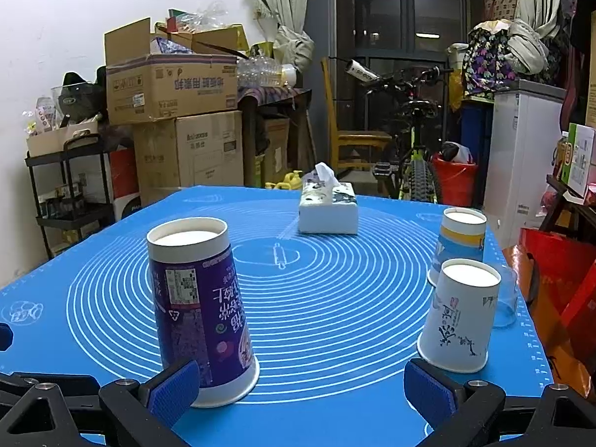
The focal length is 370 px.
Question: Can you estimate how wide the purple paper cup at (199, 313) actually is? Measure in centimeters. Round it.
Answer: 6 centimeters

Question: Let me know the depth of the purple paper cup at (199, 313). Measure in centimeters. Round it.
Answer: 23 centimeters

